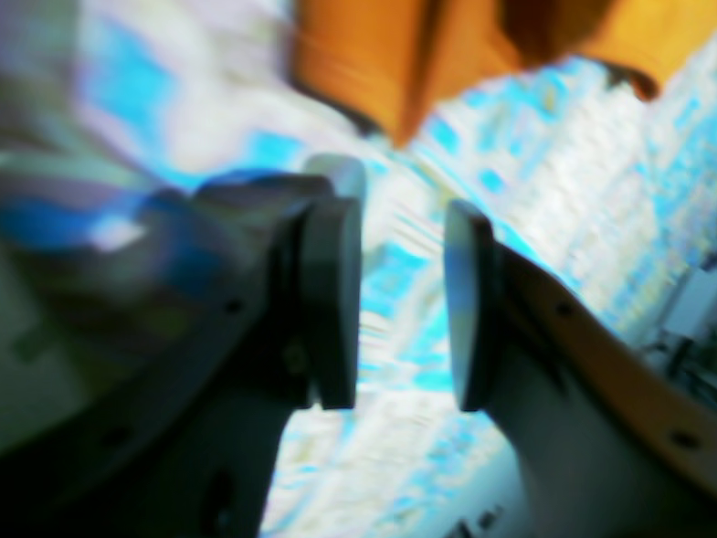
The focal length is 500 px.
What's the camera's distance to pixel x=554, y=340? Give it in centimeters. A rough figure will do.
7 cm
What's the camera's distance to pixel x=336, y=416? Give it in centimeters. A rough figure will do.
20 cm
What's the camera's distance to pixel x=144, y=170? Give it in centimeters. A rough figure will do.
10 cm
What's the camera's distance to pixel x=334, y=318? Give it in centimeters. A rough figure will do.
9 cm
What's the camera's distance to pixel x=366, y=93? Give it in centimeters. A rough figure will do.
12 cm
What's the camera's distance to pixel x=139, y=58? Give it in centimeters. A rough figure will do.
9 cm
